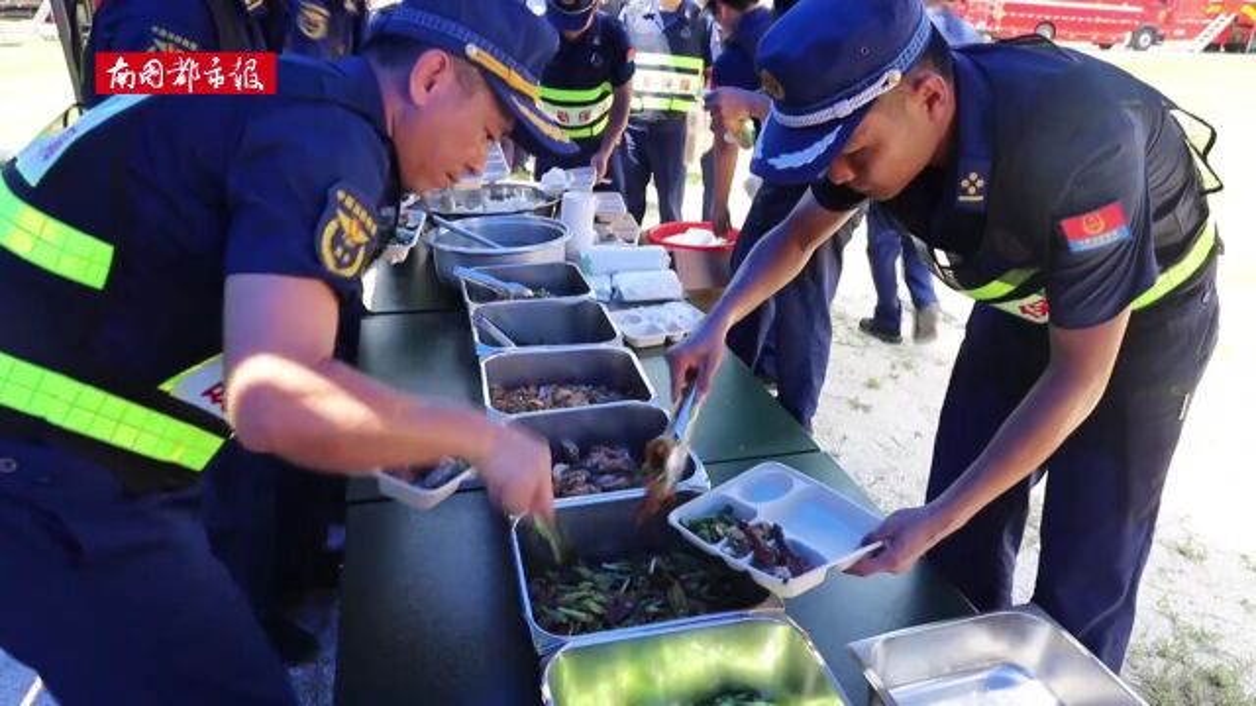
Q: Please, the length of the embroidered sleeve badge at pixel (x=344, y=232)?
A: about 0.3 feet
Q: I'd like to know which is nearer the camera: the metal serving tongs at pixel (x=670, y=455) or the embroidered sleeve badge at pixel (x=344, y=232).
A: the embroidered sleeve badge
